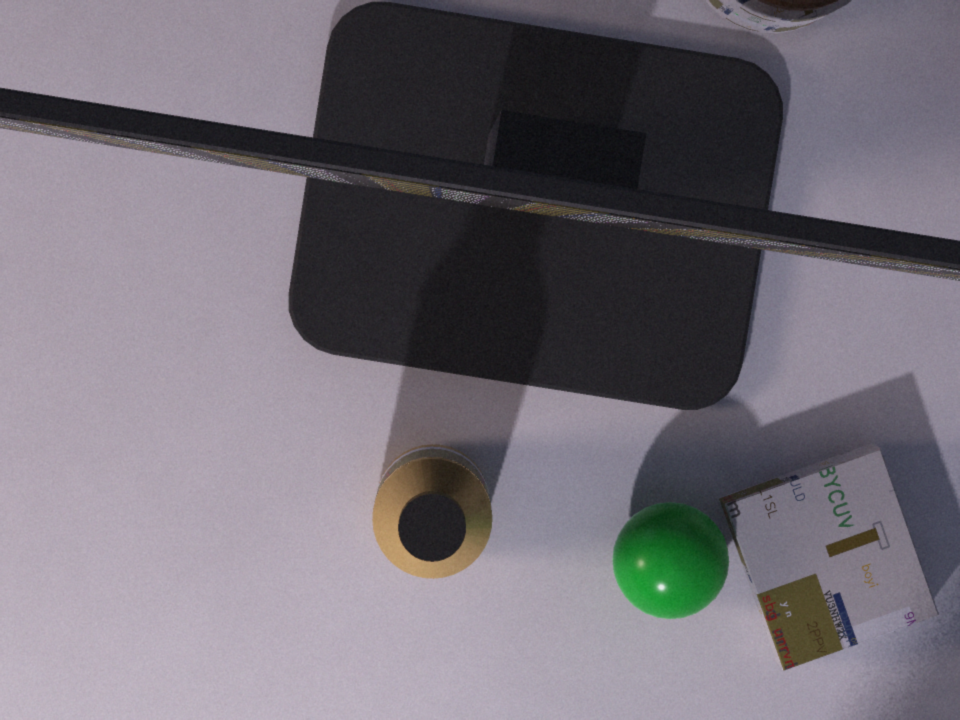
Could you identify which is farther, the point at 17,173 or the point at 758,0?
the point at 17,173

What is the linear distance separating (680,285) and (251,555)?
0.244 meters

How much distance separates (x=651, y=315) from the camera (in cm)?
126.3

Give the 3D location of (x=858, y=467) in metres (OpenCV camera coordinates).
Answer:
(0.179, 0.051, 1.249)

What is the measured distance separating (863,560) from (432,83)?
1.000 ft

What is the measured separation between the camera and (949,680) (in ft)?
4.212

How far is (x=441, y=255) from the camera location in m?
1.260

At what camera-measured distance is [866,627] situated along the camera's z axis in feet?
4.110

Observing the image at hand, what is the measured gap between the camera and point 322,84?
125.6 centimetres

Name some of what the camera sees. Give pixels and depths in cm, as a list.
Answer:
- bottle [432, 512]: 116.0 cm
- box [828, 556]: 125.1 cm

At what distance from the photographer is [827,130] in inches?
49.97

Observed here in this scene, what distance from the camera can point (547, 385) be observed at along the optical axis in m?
1.264

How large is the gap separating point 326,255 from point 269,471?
10.8 cm

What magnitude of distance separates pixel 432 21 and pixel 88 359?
9.10 inches

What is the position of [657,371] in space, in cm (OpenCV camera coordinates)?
(8.5, 0.5, 126.4)

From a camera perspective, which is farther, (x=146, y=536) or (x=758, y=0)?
(x=146, y=536)

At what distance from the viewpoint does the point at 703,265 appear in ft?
4.139
